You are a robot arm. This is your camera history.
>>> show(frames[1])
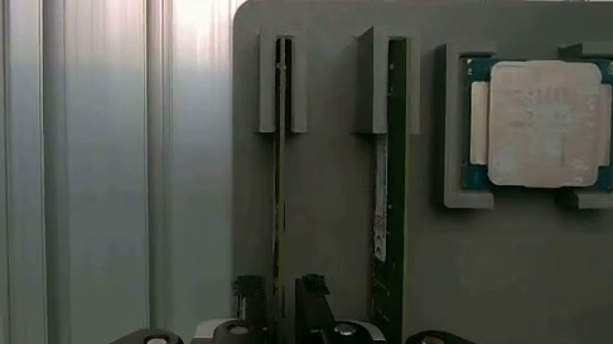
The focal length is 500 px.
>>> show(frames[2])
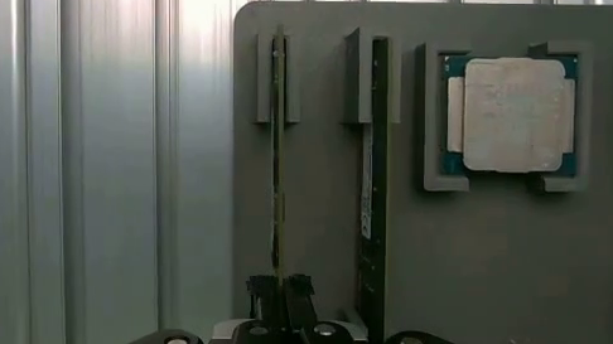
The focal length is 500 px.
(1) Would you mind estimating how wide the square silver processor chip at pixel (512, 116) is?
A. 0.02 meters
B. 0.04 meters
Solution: B
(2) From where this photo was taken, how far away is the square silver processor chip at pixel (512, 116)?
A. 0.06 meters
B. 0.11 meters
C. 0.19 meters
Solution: C
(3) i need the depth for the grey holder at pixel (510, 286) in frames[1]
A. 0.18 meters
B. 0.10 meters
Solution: A
